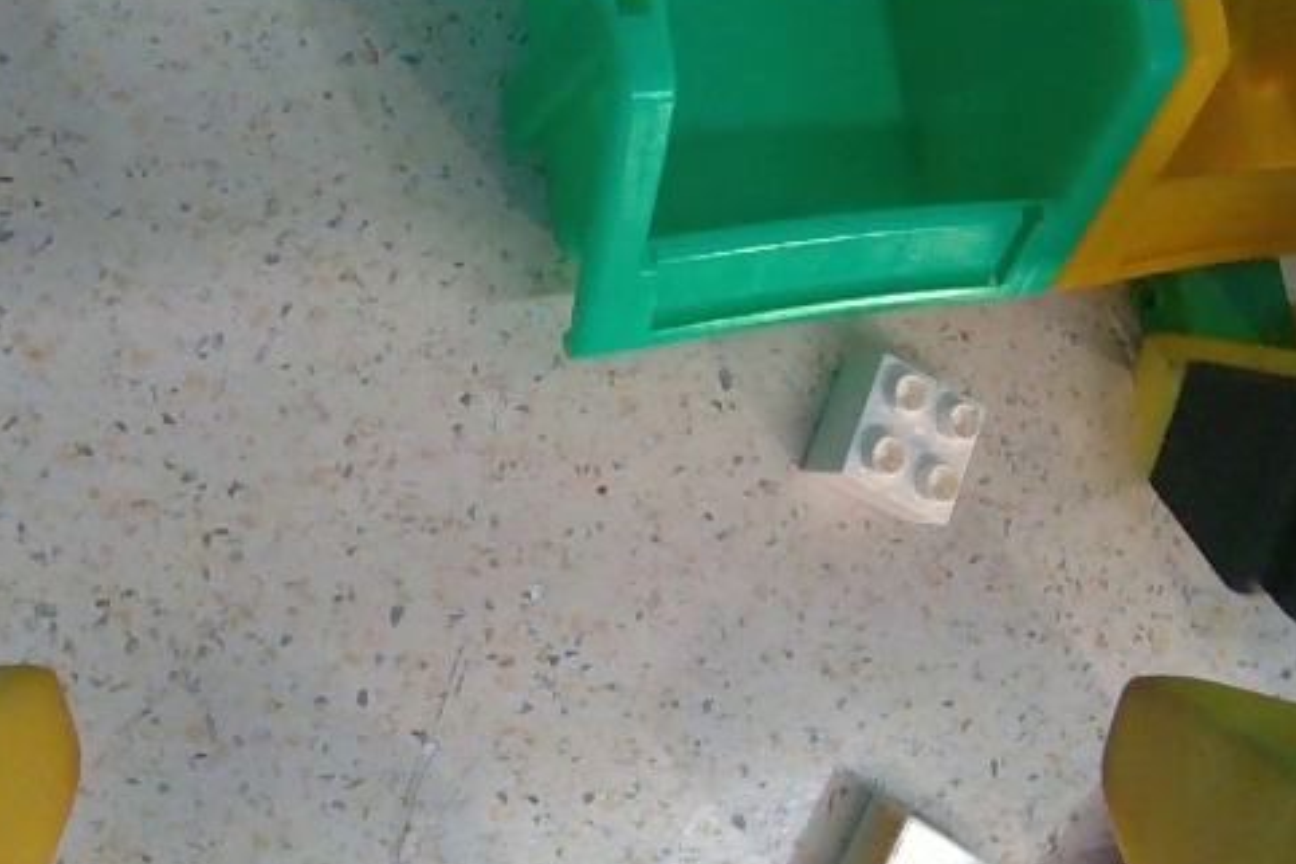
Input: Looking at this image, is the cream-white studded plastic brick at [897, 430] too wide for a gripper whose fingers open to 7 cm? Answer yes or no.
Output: no
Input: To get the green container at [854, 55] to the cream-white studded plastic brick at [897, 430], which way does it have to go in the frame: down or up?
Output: down
